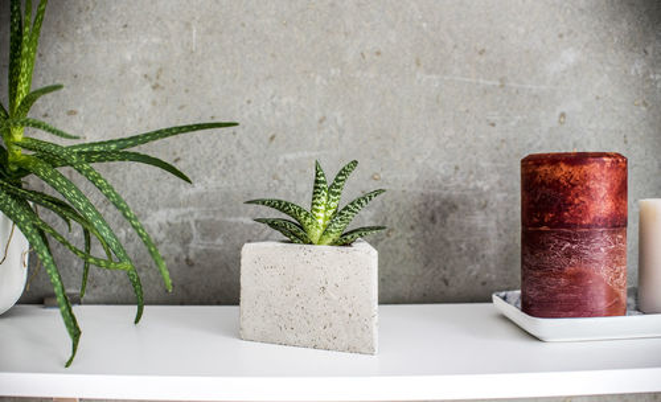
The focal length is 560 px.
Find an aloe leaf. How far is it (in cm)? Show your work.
Pixel: (146, 138)
Endpoints: (69, 148), (238, 123)
Size in pixels = sqrt((238 - 69)^2 + (148 - 123)^2) = 171 px
Physical size: about 13.7 cm
Distance from the camera = focal length * physical size / size in pixels = 560 * 13.7 / 171 = 44.9 cm
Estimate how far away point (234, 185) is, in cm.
59.0
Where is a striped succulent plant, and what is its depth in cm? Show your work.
Pixel: (321, 213)
Endpoints: (257, 221), (385, 191)
Size in pixels = sqrt((385 - 257)^2 + (221 - 191)^2) = 131 px
Physical size: about 10.8 cm
Distance from the camera = focal length * physical size / size in pixels = 560 * 10.8 / 131 = 46.2 cm
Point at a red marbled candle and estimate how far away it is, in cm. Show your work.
Pixel: (574, 234)
Endpoints: (573, 316), (574, 152)
Size in pixels = sqrt((574 - 573)^2 + (316 - 152)^2) = 164 px
Physical size: about 13.3 cm
Distance from the camera = focal length * physical size / size in pixels = 560 * 13.3 / 164 = 45.4 cm
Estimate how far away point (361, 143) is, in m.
0.592
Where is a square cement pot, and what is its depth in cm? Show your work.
Pixel: (311, 295)
Endpoints: (241, 286), (377, 306)
Size in pixels = sqrt((377 - 241)^2 + (306 - 286)^2) = 137 px
Physical size: about 10.8 cm
Distance from the camera = focal length * physical size / size in pixels = 560 * 10.8 / 137 = 44.1 cm
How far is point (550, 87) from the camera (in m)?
0.605
